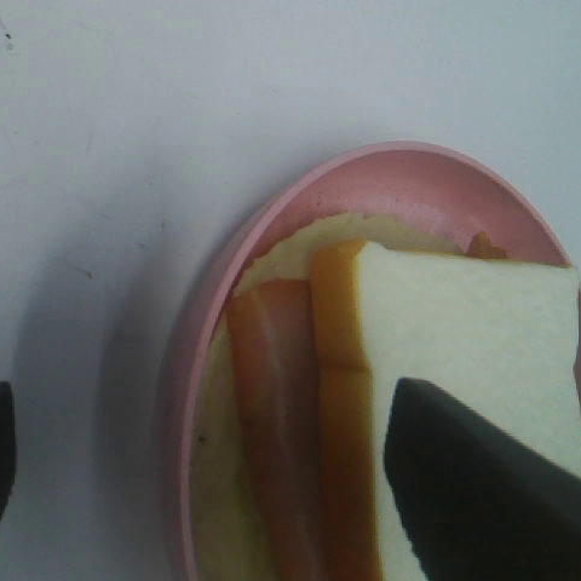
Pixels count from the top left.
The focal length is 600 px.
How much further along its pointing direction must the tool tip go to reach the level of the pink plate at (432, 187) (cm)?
12.2 centimeters

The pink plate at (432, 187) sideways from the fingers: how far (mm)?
90 millimeters right

